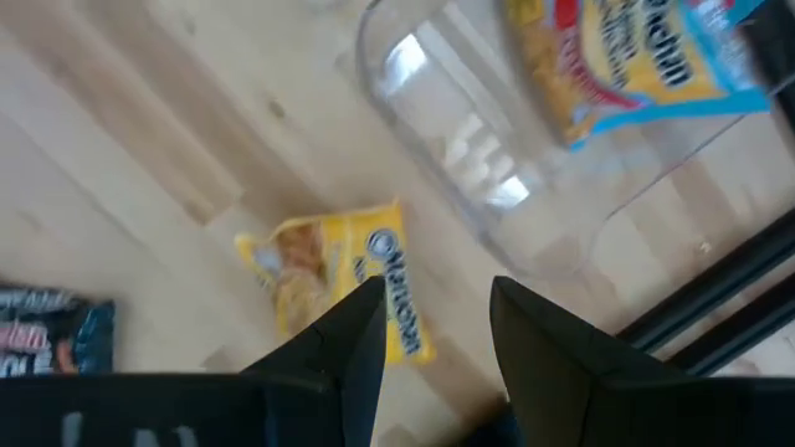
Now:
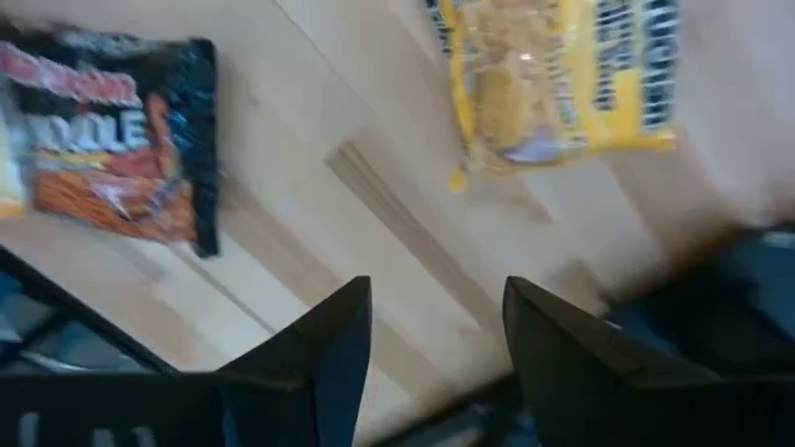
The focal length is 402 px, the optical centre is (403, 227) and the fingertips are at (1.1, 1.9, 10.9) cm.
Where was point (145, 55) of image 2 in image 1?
[59, 311]
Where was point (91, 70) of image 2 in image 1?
[14, 324]
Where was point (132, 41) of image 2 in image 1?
[50, 296]
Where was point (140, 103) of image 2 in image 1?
[50, 345]
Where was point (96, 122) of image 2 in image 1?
[14, 361]
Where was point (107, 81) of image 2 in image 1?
[25, 332]
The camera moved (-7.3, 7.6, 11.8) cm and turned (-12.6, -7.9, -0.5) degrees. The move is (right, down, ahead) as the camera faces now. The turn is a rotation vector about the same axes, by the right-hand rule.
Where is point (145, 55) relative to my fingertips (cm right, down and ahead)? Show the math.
Same point in image 1: (59, 311)
Lens distortion: small
Without the rotation = (59, 311) rotated by (12.6, 7.9, 0.5) degrees = (150, 215)
Disparity in y = 215 − 55 = 160 px
Pixels from centre = 215 − 227 = -12 px
Depth = (focal length × move down − pixels from centre × move ahead) ÷ disparity = (402 × 7.6 − (-12) × 11.8) ÷ 160 = (3055.2 − (-141.6)) ÷ 160 = 3196.8 ÷ 160 = 20.0 cm
Right of the camera ≈ -13.0 cm
Down from the camera ≈ -8.7 cm
From the fingertips = (right, down, depth) − fingertips = (-13.0, -8.7, 20.0) − (1.1, 1.9, 10.9) = (-14.1, -10.6, 9.1) cm
Is that point where the fingertips would close? no
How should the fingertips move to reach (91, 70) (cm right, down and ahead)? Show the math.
Same point in image 1: (14, 324)
Lens distortion: small
Without the rotation = (14, 324) rotated by (12.6, 7.9, 0.5) degrees = (117, 225)
Disparity in y = 225 − 70 = 155 px
Pixels from centre = 225 − 227 = -2 px
Depth = (focal length × move down − pixels from centre × move ahead) ÷ disparity = (402 × 7.6 − (-2) × 11.8) ÷ 155 = (3055.2 − (-23.6)) ÷ 155 = 3078.8 ÷ 155 = 19.9 cm
Right of the camera ≈ -15.7 cm
Down from the camera ≈ -7.9 cm
From the fingertips = (right, down, depth) − fingertips = (-15.7, -7.9, 19.9) − (1.1, 1.9, 10.9) = (-16.8, -9.8, 9.0) cm
Is that point where the fingertips would close? no
